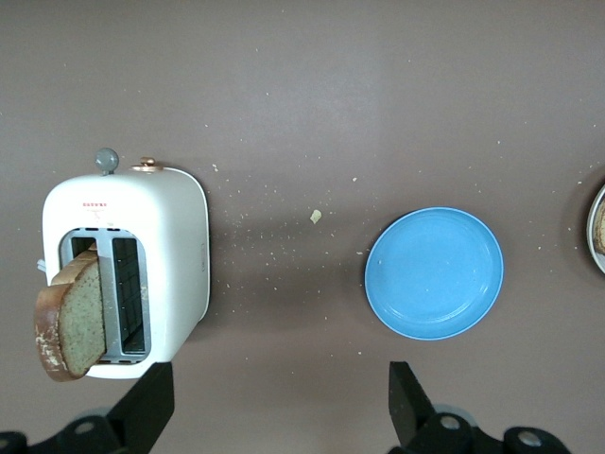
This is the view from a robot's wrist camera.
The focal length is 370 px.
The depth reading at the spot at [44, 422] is 0.593 m.
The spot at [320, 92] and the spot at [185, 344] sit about 0.423 m from each other.
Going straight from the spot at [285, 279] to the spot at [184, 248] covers 0.174 m.
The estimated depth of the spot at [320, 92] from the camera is 0.491 m.
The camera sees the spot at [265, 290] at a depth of 0.547 m.
